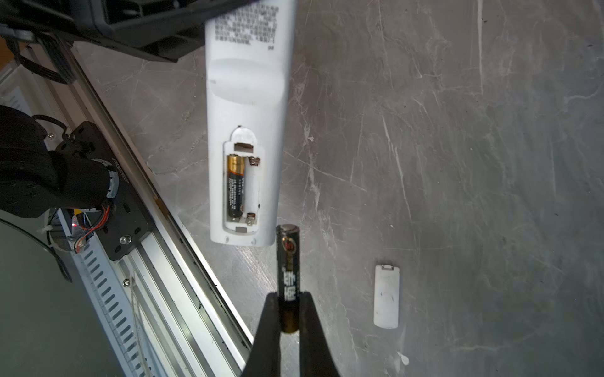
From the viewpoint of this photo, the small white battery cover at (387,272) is 22.7 cm away.
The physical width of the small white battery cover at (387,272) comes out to 2.5 cm.
